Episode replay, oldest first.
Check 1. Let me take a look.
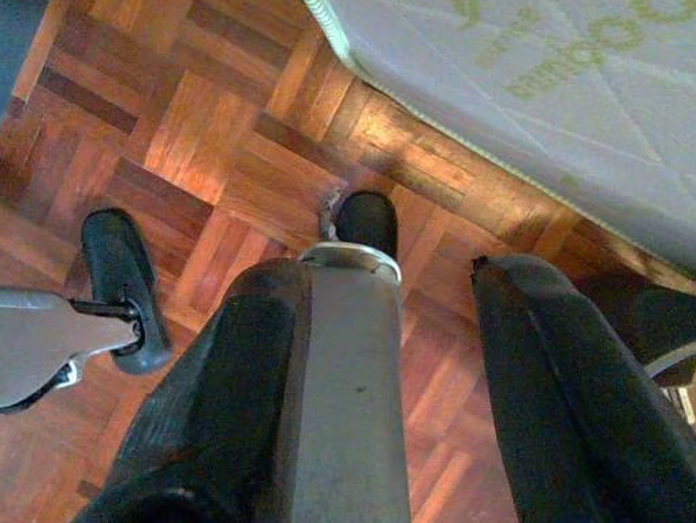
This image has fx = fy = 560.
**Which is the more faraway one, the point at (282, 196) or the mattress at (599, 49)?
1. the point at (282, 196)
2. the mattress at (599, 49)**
1

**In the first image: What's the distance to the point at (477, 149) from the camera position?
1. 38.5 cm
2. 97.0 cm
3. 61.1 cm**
3

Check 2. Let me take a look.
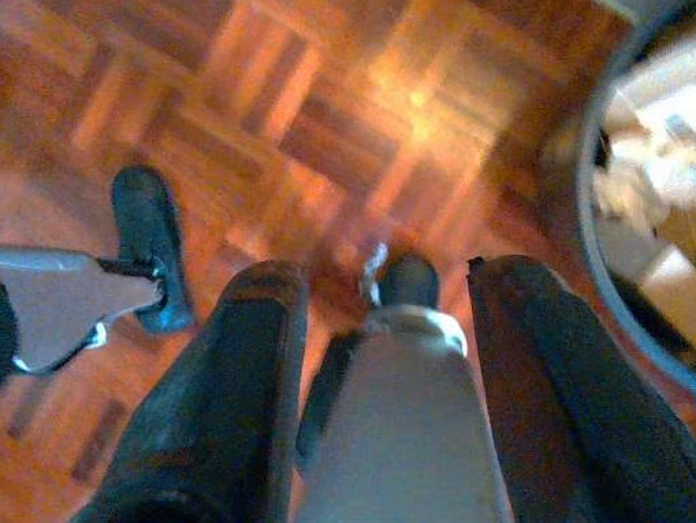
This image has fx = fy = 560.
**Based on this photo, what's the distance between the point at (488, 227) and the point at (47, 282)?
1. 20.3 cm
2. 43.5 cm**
2

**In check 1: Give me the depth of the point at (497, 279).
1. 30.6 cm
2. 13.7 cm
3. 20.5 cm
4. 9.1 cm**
4

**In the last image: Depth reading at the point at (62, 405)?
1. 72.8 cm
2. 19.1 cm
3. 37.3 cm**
1

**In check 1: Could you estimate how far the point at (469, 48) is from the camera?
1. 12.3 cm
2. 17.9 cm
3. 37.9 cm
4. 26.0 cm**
4

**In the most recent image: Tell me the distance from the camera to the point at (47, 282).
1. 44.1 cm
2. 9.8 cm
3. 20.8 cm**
1

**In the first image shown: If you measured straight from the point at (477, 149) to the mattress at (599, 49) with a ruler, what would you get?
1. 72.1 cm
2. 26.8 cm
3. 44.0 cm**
3

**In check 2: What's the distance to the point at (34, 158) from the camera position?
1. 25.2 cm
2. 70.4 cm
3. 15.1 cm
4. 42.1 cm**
2

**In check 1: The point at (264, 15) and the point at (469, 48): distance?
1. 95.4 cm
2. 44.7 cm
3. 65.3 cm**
2

